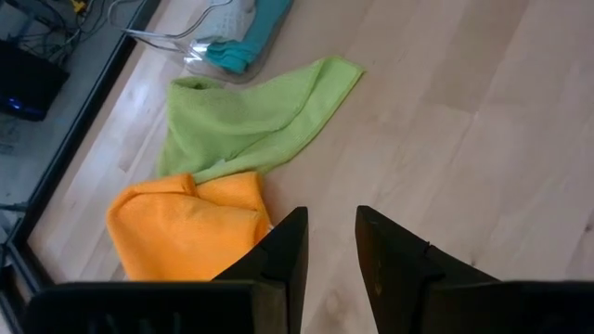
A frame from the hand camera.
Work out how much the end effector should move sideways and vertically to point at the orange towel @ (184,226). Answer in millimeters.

Left 122 mm; down 95 mm

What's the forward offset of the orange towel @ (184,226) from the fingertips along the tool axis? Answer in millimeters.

157 mm

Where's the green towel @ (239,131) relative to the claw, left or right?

Left

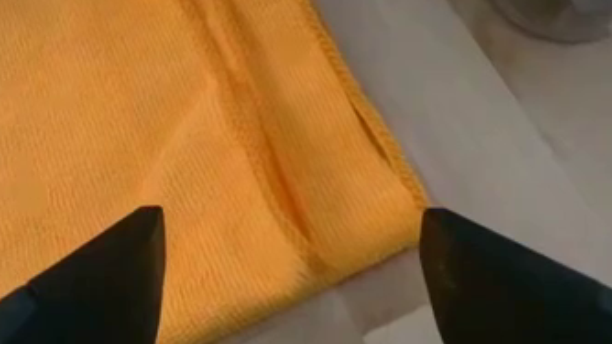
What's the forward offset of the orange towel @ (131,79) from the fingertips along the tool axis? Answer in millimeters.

129 mm

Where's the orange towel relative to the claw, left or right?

Left

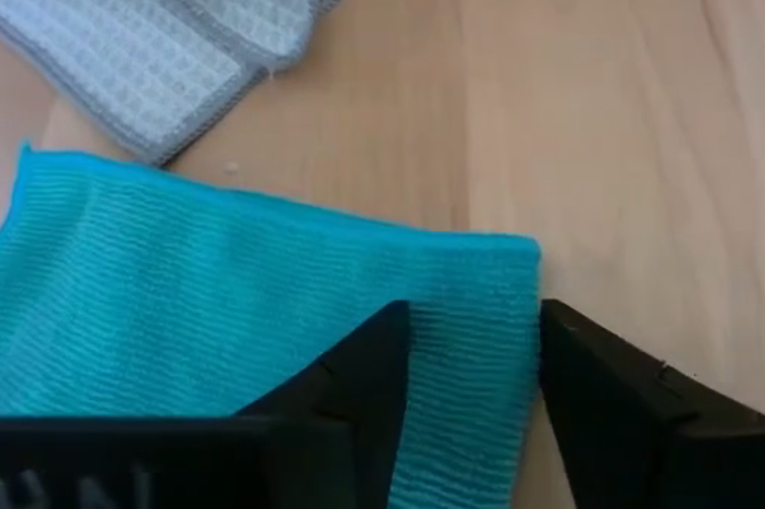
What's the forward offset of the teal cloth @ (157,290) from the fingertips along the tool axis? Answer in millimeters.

16 mm

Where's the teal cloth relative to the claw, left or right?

Left

